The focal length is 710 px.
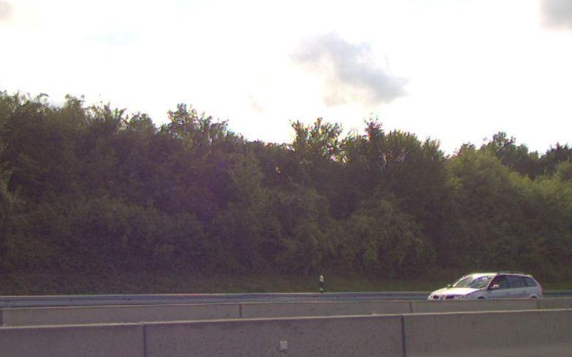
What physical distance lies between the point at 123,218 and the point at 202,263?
4.16 meters

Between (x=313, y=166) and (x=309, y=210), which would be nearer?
(x=309, y=210)

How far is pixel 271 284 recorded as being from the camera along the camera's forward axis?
31.6 metres

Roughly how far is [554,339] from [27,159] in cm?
2460

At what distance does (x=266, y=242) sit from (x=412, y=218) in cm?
899

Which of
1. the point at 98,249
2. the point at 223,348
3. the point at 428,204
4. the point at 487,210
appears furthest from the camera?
the point at 487,210

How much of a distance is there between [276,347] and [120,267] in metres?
22.0

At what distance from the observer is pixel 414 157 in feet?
135

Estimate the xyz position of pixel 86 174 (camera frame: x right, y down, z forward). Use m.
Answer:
(-9.10, -0.21, 31.82)

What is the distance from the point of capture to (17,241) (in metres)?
26.9

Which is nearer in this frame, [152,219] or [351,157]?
[152,219]

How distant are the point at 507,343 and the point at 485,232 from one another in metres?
35.9

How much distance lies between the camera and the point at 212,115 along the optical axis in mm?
38891

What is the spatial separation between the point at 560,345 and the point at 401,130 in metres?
32.6

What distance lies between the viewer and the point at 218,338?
23.9ft

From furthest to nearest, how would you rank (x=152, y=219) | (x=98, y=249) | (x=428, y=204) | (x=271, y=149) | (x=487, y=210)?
(x=487, y=210) → (x=428, y=204) → (x=271, y=149) → (x=152, y=219) → (x=98, y=249)

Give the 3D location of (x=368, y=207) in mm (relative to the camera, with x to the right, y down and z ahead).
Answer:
(4341, 1573, 39430)

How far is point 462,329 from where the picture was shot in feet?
31.3

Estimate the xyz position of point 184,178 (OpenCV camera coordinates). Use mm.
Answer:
(-5008, 17, 34904)

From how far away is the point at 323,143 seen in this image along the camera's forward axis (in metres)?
43.2

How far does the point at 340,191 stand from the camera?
1660 inches

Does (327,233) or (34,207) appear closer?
(34,207)

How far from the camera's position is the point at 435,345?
9.20m
